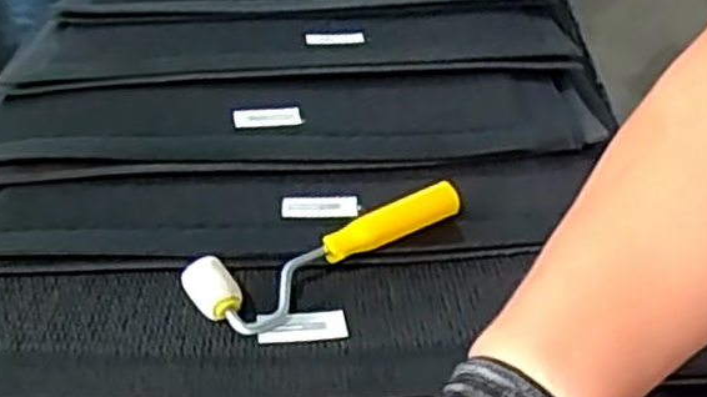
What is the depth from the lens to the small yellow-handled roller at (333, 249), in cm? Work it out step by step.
Edges: (185, 295), (462, 205)
Physical size across the line of sight ~ 17.6 cm
Size in pixels = sqrt((462 - 185)**2 + (295 - 205)**2) = 291 px
Focal length ~ 880 px
Distance from the camera = focal length * physical size / size in pixels = 880 * 17.6 / 291 = 53.2 cm
